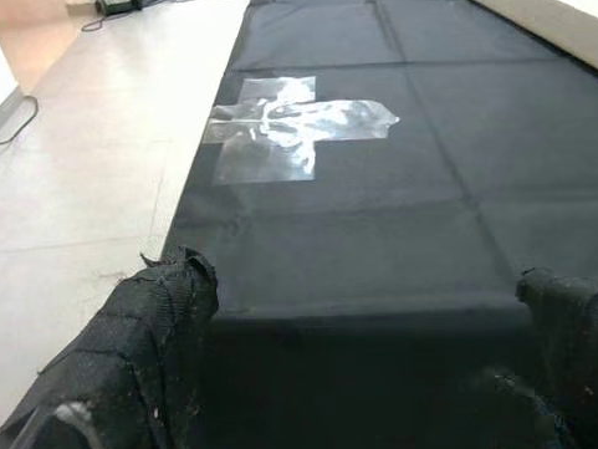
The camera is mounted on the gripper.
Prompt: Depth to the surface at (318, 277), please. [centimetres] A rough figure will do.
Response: Depth: 22 cm.

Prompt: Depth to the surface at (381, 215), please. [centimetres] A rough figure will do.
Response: Depth: 24 cm.

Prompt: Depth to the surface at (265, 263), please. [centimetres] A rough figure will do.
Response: Depth: 23 cm.

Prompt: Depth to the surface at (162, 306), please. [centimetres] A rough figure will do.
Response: Depth: 8 cm.

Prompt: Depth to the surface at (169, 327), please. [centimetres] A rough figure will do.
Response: Depth: 8 cm.

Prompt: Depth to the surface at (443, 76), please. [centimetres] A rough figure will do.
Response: Depth: 38 cm.

